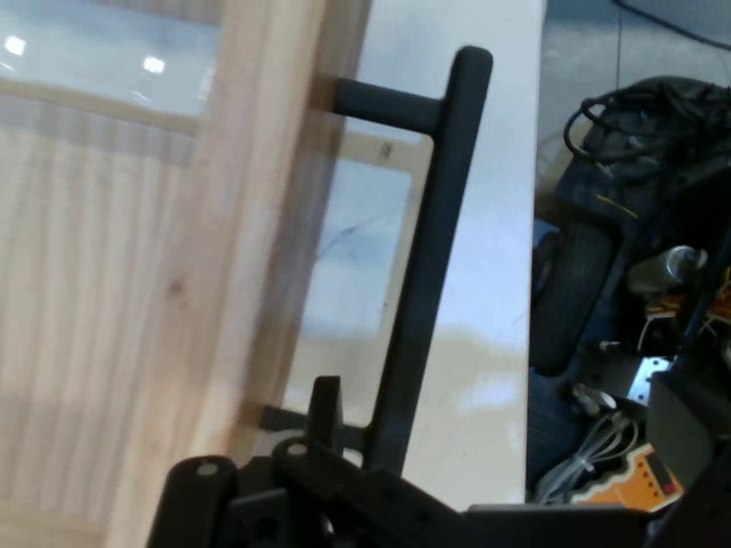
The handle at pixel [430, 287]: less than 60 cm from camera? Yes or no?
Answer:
Yes.
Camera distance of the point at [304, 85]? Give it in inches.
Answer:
About 8.6 in.
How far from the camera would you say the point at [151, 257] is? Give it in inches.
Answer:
About 12.5 in.
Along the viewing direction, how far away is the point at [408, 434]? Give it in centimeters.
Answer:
About 25.4 cm.
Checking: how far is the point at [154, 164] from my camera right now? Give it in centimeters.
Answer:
About 32.2 cm.
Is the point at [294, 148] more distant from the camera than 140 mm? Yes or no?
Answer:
Yes.
